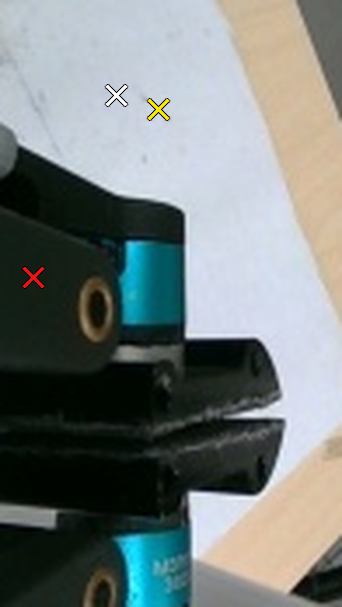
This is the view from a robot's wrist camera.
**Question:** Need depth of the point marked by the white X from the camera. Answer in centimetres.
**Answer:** 38.0 centimetres

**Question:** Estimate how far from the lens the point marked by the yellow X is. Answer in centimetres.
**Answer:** 39.4 centimetres

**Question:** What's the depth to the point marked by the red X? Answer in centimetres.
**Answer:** 6.6 centimetres

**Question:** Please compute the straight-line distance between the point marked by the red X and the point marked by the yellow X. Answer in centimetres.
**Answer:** 34.2 centimetres

